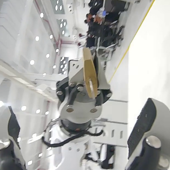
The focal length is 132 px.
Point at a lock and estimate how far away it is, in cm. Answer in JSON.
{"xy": [89, 71], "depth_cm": 14.4}
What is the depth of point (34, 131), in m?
5.814
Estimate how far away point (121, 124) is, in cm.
225.9
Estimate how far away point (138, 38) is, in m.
0.454
